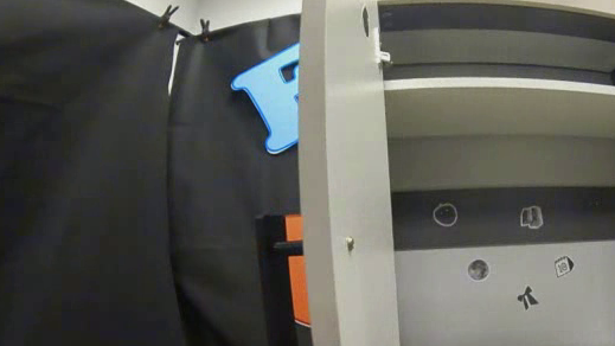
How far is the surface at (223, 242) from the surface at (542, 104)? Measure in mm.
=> around 736 mm
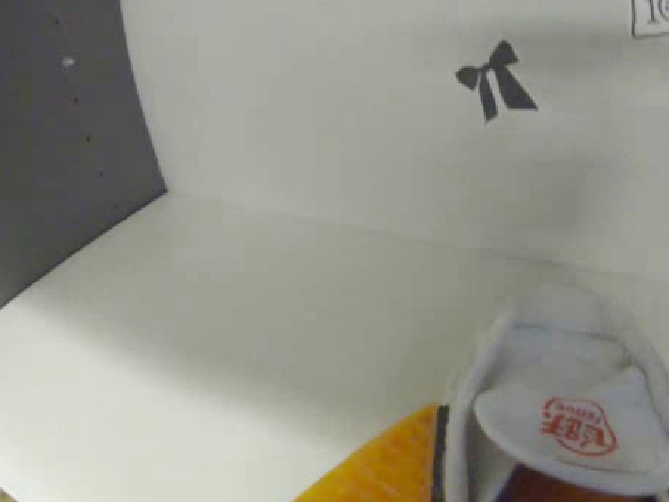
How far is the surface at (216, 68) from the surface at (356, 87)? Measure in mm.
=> around 98 mm
